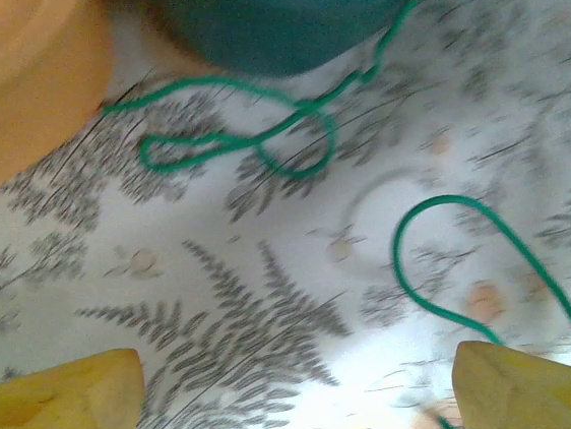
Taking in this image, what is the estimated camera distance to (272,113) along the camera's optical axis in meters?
0.16

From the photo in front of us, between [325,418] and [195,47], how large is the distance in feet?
0.48

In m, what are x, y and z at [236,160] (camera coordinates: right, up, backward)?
(-0.019, 0.021, -0.154)

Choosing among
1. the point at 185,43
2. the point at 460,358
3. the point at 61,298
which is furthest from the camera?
the point at 185,43

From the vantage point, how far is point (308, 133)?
160mm

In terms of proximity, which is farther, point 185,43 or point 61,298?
point 185,43

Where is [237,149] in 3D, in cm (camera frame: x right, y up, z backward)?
(-1.9, 2.5, -15.4)

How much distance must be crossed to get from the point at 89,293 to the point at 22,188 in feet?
0.14

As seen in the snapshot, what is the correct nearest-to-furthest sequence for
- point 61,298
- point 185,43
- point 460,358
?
point 460,358 < point 61,298 < point 185,43

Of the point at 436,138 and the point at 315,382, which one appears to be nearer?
the point at 315,382

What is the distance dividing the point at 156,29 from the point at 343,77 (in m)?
0.08

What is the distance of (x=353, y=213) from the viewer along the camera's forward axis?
0.16 metres

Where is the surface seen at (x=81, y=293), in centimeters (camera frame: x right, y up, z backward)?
(-7.1, -2.8, -13.8)

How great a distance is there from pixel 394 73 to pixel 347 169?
4.9 centimetres

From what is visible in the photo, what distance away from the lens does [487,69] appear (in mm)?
179

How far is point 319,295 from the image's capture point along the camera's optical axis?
151 millimetres

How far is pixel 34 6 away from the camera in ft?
0.28

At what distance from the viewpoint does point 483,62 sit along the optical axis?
0.18 meters

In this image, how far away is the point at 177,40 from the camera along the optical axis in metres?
0.16

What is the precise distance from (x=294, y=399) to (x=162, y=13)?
0.16 m

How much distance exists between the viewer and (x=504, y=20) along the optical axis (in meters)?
0.18

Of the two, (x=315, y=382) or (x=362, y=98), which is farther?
(x=362, y=98)

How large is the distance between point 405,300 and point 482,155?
0.239 ft
